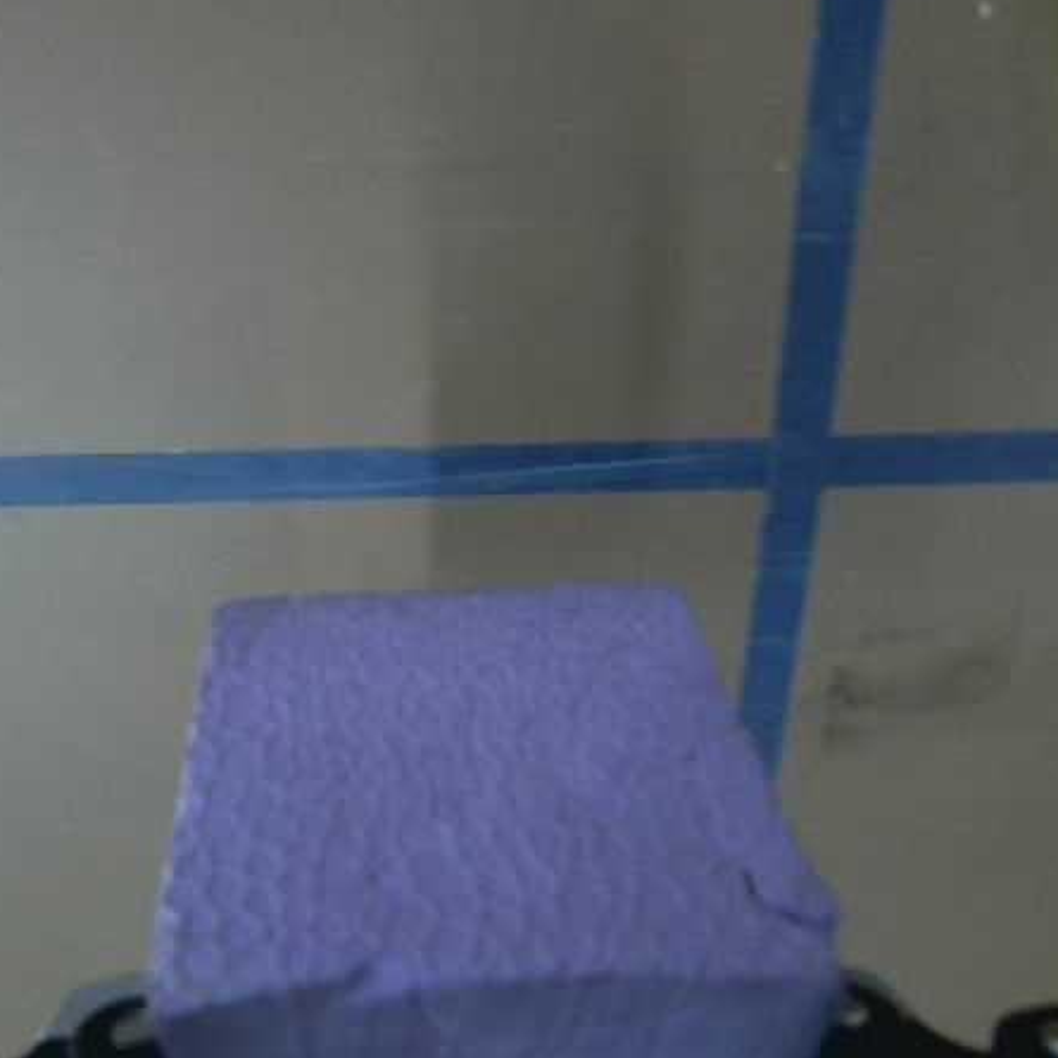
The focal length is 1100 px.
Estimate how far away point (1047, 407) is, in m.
0.187
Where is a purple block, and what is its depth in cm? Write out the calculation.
Position in the image: (483, 833)
Edges: (177, 825), (785, 825)
Size in the image = 785 - 177 = 608 px
Real size ≈ 5.8 cm
Depth = focal length · real size / size in the image = 1100 · 5.8 / 608 = 10.5 cm
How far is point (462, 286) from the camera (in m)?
0.180
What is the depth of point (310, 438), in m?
0.193
